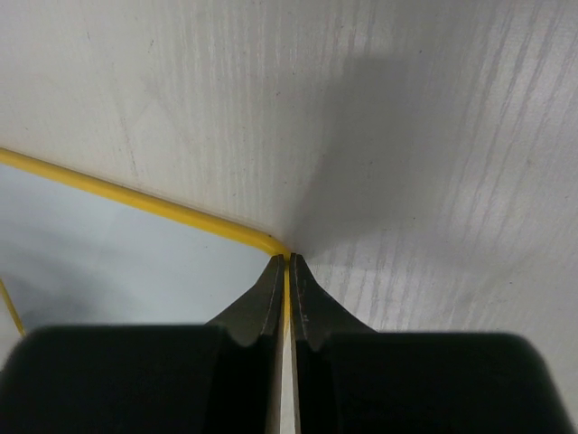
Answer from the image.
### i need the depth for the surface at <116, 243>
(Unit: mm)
Roughly 179 mm.

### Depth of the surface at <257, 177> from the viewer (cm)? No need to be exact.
About 14 cm.

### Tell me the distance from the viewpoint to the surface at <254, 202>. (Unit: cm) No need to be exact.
Somewhere near 15 cm.

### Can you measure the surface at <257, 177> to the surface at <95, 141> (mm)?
77 mm

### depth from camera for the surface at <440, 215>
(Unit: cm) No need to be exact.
About 12 cm.

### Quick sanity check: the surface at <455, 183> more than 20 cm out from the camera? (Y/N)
N

